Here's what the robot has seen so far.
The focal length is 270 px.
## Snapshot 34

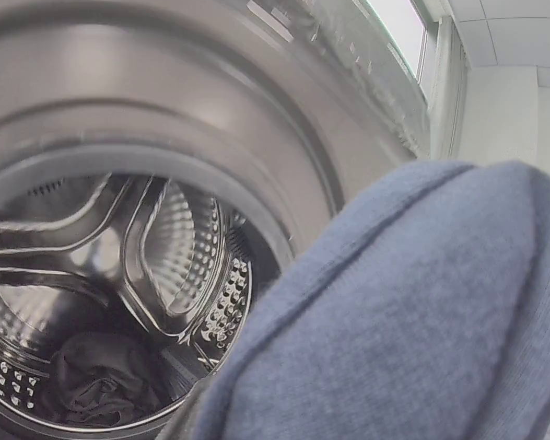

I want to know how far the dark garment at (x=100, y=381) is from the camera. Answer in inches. 9.9 inches
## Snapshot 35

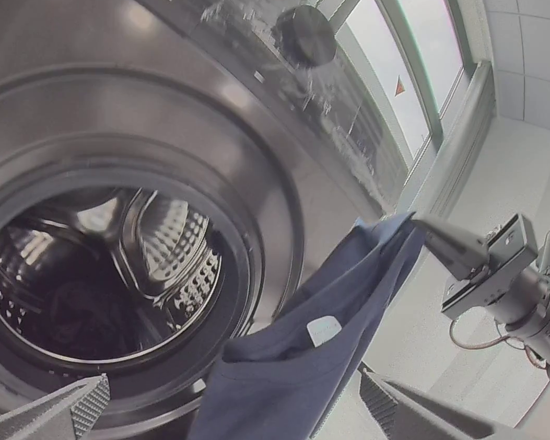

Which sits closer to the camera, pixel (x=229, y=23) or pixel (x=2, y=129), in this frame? pixel (x=2, y=129)
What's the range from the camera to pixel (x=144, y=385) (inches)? 11.8 inches
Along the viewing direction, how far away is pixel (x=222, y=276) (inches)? 13.6 inches
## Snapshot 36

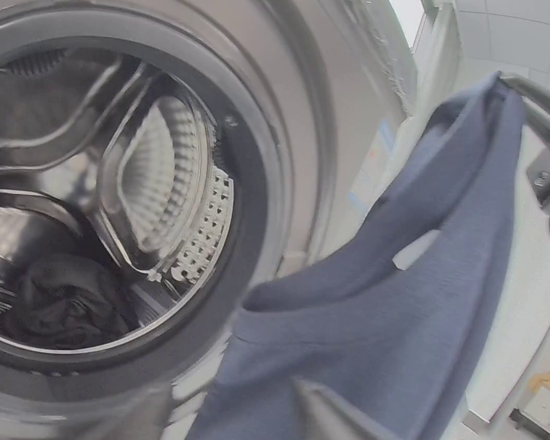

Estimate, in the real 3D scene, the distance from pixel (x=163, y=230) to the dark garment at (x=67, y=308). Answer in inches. 10.9 inches
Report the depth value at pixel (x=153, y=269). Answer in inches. 20.1 inches
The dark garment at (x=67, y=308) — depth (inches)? 9.7 inches
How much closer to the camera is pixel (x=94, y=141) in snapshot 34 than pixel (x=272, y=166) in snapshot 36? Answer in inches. 4.1 inches
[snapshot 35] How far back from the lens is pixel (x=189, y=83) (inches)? 7.5 inches
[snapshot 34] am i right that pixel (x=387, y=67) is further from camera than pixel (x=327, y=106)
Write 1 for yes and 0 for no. 1
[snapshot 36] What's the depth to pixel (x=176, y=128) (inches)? 17.9 inches
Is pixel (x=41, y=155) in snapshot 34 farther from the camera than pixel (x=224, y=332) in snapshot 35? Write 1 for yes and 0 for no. 0
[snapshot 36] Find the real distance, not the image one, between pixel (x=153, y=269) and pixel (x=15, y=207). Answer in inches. 11.3 inches
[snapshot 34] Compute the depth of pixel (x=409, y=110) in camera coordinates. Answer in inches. 11.9 inches
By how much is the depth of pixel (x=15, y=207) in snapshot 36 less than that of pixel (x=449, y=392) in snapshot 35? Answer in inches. 61.8 inches
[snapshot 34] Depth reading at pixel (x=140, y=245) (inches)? 16.1 inches
